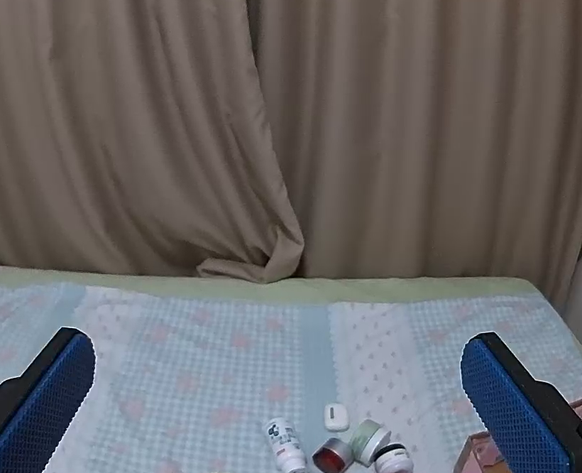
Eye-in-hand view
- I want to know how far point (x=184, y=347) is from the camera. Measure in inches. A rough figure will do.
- 36 inches
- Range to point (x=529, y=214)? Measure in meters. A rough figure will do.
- 1.06 meters
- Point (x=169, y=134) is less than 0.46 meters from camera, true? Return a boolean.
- False
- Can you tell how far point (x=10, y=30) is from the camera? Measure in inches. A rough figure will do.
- 30 inches
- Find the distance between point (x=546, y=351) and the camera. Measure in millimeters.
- 829 millimeters
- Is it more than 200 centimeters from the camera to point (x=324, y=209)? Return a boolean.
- False
